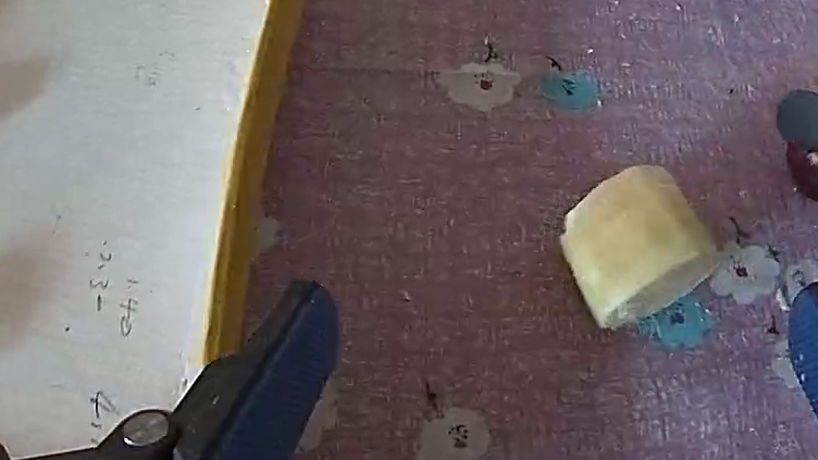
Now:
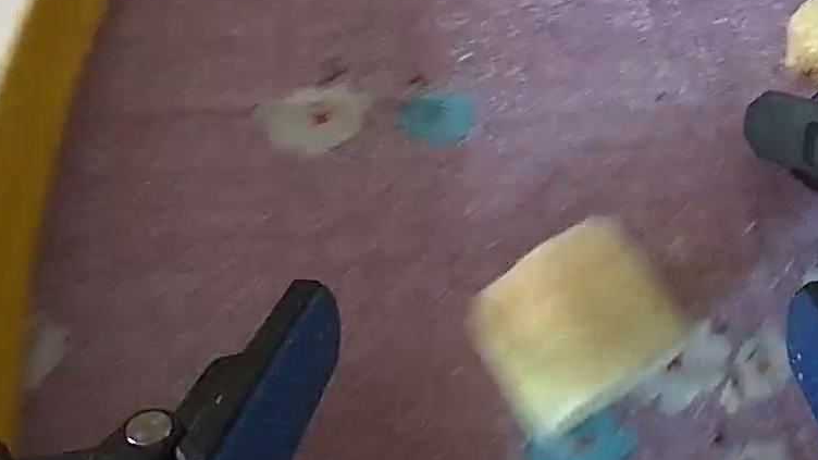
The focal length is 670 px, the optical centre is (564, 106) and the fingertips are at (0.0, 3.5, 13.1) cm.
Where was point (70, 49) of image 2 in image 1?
[289, 16]
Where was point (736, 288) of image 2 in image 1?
[785, 229]
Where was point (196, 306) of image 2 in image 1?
[393, 208]
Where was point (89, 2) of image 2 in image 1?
out of view
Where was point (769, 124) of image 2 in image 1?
[796, 114]
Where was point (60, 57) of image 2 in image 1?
[287, 20]
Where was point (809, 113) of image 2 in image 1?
out of view
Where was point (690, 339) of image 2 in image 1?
[750, 257]
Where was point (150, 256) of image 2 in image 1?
[354, 172]
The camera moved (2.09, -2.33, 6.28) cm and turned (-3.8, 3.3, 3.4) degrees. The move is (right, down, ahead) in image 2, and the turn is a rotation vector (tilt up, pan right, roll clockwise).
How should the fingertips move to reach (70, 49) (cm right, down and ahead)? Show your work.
Same point in image 1: (289, 16)
Lens distortion: too large to triangulate
Estimated depth ≈ 13.6 cm
Right of the camera ≈ -12.6 cm
Down from the camera ≈ -1.4 cm
Offset = (right, down, depth) - fingertips = (-12.6, -1.4, 13.6) - (0.0, 3.5, 13.1) = (-12.6, -4.9, 0.5) cm
Would closing now pinch that exact spot? no
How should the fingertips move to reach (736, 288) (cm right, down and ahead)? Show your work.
Same point in image 1: (785, 229)
Lens distortion: small
Corrected for the turn = (785, 229) rotated by (3.8, -3.3, -3.4) degrees = (747, 170)
Shift in y = 170 - 288 = -118 px
Pixels from centre = 170 - 106 = 64 px
Depth = (focal length × move down - pixels from centre × move ahead) / shift = (670 × (-2.33) - 64 × 6.28) / (-118) = (-1561.1 - 401.92) / (-118) = -1963.02 / (-118) = 16.6 cm
Right of the camera ≈ 4.5 cm
Down from the camera ≈ 4.8 cm
Offset = (right, down, depth) - fingertips = (4.5, 4.8, 16.6) - (0.0, 3.5, 13.1) = (4.5, 1.3, 3.5) cm
Would closing now pinch that exact spot? no
